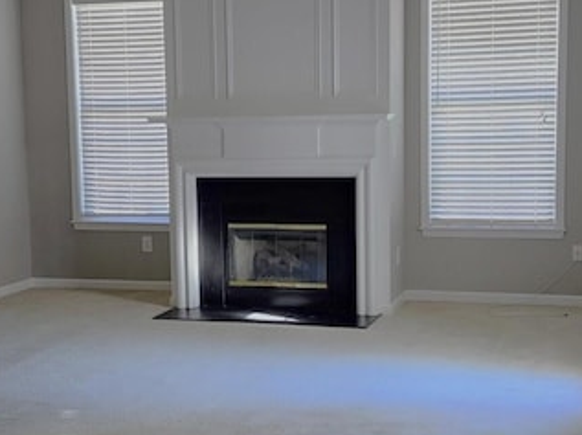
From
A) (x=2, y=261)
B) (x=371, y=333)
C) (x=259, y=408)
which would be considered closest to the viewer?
(x=259, y=408)

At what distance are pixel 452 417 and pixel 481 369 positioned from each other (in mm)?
859

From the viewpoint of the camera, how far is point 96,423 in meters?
4.00

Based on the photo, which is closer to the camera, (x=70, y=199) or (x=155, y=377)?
(x=155, y=377)

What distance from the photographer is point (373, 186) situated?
617 cm

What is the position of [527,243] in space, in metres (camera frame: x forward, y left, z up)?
(6.64, -1.68, -0.18)

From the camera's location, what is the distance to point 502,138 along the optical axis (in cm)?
660

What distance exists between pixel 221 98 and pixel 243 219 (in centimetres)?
86

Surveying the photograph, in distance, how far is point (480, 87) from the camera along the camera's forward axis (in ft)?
21.7

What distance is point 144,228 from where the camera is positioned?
736cm

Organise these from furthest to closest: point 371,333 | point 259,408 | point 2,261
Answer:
point 2,261 > point 371,333 > point 259,408

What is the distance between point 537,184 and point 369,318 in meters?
1.57

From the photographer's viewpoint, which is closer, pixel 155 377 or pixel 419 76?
pixel 155 377

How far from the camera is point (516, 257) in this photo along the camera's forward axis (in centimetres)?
668

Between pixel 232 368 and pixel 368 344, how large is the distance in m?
0.93

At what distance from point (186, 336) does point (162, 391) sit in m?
1.21

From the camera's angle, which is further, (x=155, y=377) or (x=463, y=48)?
(x=463, y=48)

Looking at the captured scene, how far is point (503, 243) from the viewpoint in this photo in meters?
6.69

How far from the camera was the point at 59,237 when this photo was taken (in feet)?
24.9

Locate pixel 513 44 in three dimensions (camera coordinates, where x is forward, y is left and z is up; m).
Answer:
(6.53, -1.54, 1.20)

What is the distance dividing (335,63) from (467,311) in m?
1.91

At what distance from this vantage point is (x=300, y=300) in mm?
6398

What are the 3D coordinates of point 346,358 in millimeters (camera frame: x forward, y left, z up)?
(5110, -301, -777)
